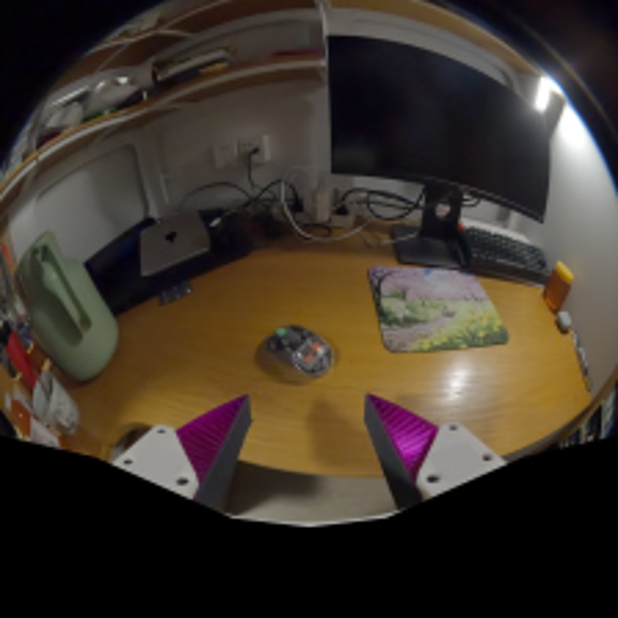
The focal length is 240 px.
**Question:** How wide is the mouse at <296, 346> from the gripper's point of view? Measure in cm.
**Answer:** 5.3

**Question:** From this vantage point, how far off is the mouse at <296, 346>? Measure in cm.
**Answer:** 31.9

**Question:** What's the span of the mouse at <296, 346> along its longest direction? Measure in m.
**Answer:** 0.088

